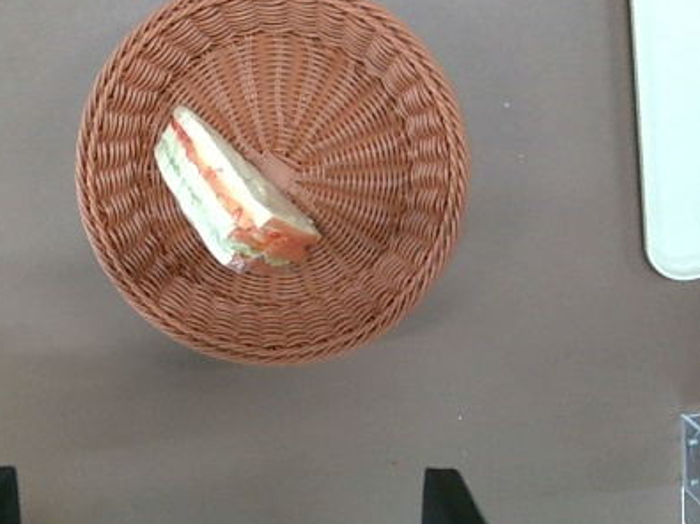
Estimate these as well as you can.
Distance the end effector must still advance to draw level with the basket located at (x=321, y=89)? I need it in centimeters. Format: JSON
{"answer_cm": 39.8}
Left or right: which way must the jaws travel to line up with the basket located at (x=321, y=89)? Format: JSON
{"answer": "right"}
